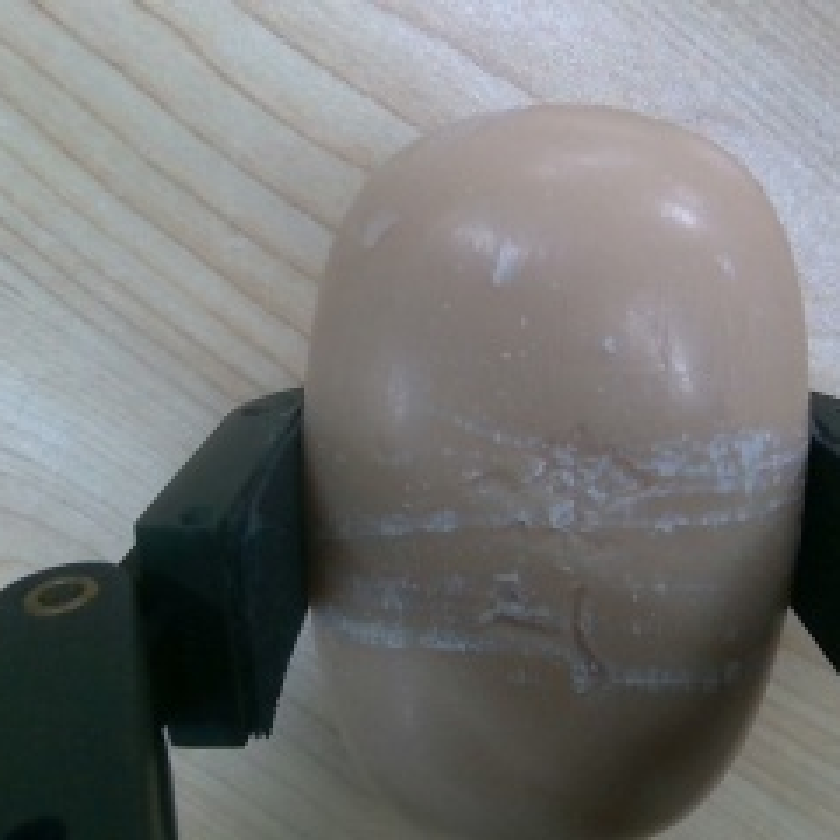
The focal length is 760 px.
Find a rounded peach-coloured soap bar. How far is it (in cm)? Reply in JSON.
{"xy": [558, 393], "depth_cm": 7.5}
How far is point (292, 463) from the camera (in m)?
0.09
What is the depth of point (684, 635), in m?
0.08
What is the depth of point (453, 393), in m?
0.08
